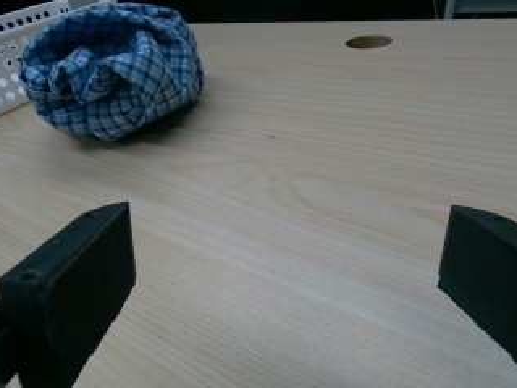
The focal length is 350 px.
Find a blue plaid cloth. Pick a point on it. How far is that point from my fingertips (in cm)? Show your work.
Where the fingertips would meet: pixel (282, 214), depth ≈ 11.2 cm
Blue plaid cloth: pixel (110, 68), depth ≈ 23.1 cm
Ahead = object depth - fingertip depth = 23.1 - 11.2 = 11.9 cm
Right of the fingertips ≈ -10.4 cm
Down from the fingertips ≈ -8.9 cm
Distance = sqrt(ahead^2 + right^2 + down^2) = sqrt(11.9^2 + (-10.4)^2 + (-8.9)^2) = 18.1 cm
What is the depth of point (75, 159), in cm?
27.4
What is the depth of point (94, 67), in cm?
24.9
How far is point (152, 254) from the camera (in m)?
0.18
